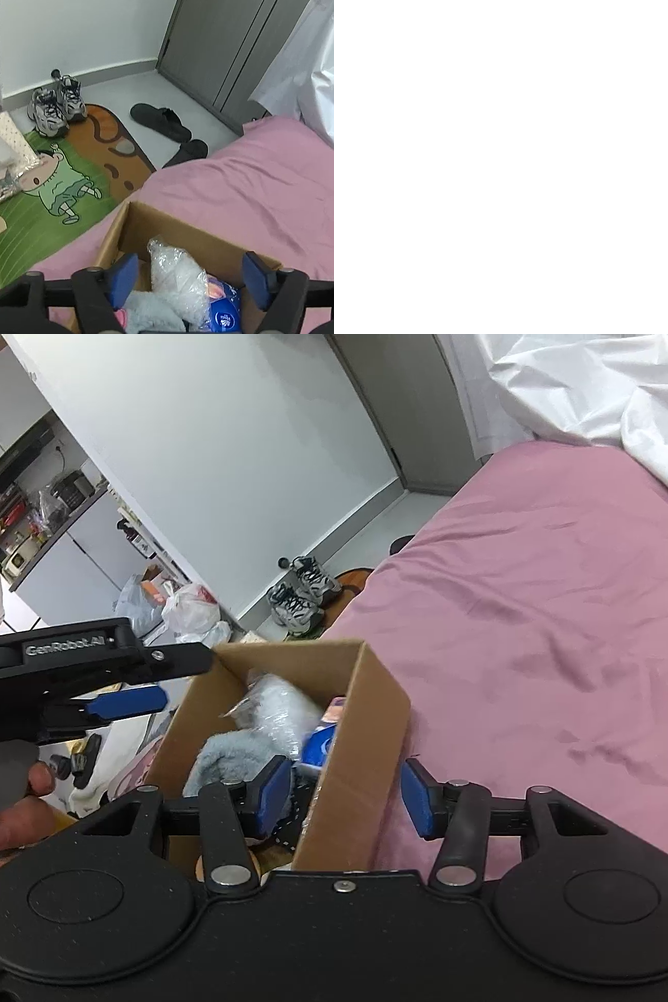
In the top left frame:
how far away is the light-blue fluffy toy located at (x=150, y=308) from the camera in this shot Its depth is about 179 millimeters.
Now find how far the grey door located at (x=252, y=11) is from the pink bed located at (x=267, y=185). Just about 987 millimeters.
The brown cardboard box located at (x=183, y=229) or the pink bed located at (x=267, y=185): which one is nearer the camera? That's the brown cardboard box.
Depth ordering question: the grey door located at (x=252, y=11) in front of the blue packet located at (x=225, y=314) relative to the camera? no
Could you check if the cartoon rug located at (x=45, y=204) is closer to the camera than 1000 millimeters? yes
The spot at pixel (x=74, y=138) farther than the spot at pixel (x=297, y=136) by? 464 millimeters farther.
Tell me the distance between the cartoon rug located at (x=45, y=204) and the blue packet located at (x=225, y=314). 716 millimeters or so.
